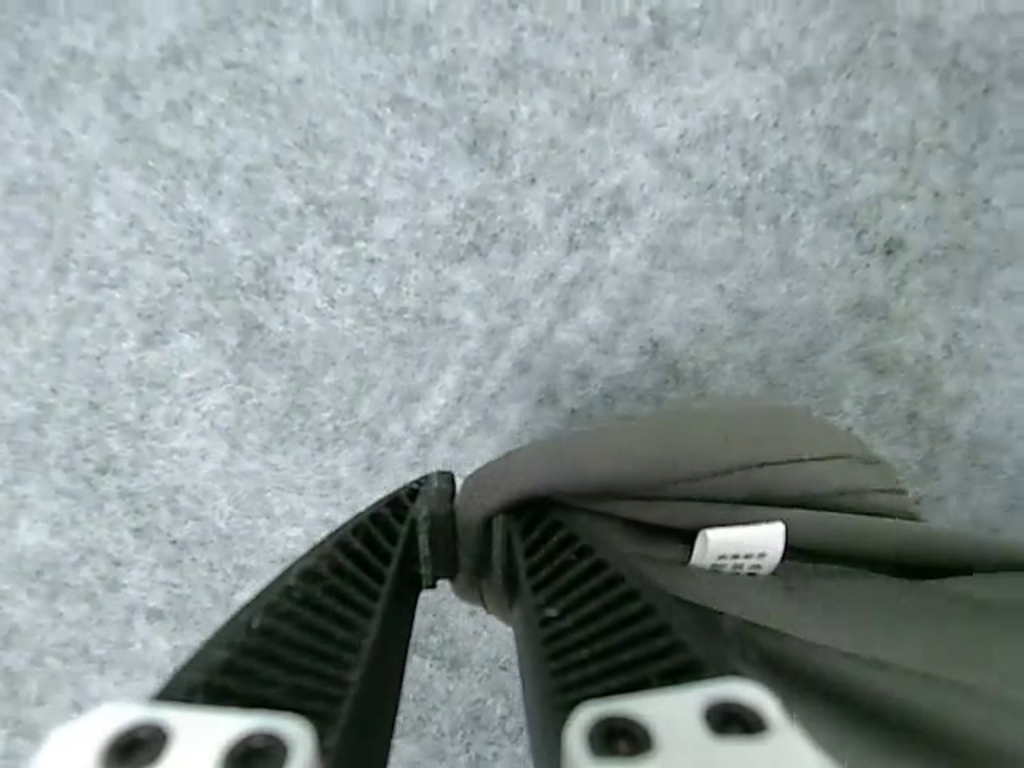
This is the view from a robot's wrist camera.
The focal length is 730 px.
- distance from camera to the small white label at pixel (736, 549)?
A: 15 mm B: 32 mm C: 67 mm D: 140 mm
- D
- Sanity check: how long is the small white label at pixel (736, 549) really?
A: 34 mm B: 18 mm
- B
